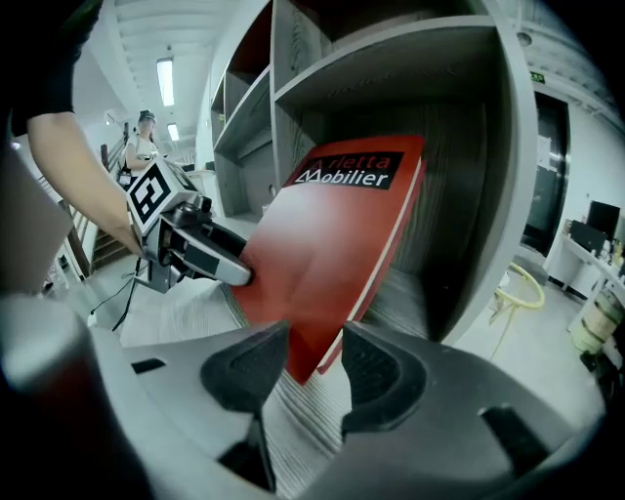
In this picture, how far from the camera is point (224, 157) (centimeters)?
59.1 cm.

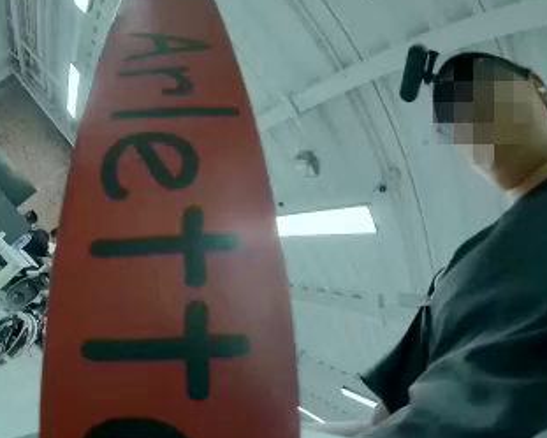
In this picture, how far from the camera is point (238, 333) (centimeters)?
5.7 cm.

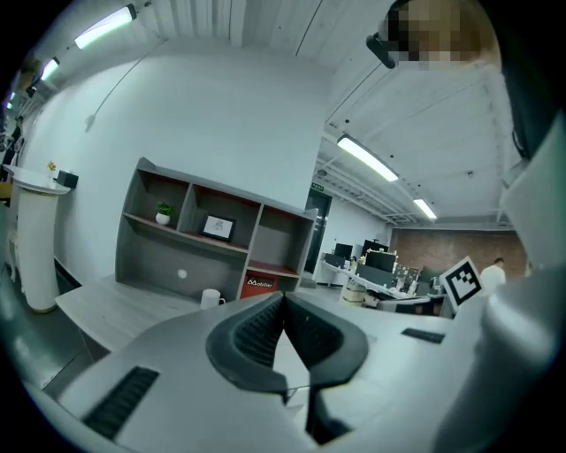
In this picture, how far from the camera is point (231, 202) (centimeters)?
64.0 cm.

